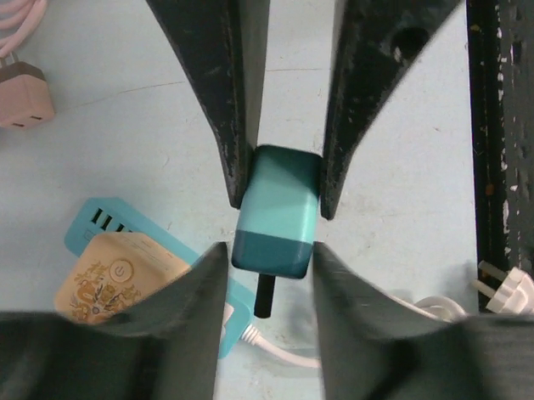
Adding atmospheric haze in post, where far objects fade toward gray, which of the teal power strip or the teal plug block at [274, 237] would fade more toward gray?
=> the teal power strip
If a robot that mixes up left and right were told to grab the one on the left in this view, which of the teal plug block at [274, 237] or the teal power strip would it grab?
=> the teal plug block
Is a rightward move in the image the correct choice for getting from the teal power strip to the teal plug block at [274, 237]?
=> yes
